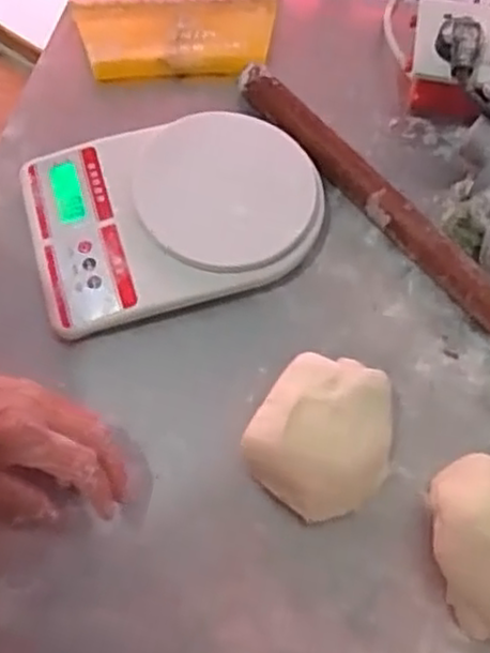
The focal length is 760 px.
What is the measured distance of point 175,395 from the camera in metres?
0.543

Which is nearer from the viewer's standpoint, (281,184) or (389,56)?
(281,184)

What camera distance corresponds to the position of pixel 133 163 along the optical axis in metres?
0.574

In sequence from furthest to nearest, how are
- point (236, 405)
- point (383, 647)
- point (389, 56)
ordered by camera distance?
point (389, 56)
point (236, 405)
point (383, 647)

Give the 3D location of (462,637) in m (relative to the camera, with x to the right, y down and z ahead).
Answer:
(0.130, 0.183, 0.488)

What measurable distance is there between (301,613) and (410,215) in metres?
0.283

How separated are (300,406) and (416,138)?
271 millimetres

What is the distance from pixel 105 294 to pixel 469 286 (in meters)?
0.258

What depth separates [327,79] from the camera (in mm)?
673

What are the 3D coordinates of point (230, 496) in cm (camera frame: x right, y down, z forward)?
(-1.0, 10.9, 51.8)

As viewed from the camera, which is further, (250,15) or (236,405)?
(250,15)

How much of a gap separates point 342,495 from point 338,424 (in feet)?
0.142

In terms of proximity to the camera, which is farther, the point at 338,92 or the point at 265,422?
the point at 338,92

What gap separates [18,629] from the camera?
1.578 ft

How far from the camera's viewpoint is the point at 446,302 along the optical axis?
1.903ft

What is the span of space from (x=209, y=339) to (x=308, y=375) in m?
0.089

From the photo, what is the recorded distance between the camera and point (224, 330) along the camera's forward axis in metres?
0.562

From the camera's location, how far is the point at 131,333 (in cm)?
55.7

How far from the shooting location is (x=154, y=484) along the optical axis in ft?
1.701

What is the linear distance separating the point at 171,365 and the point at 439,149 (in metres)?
0.289

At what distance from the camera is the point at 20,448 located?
434 millimetres

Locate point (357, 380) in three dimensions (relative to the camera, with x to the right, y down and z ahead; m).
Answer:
(0.073, 0.034, 0.504)

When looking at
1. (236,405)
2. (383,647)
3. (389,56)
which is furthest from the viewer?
(389,56)
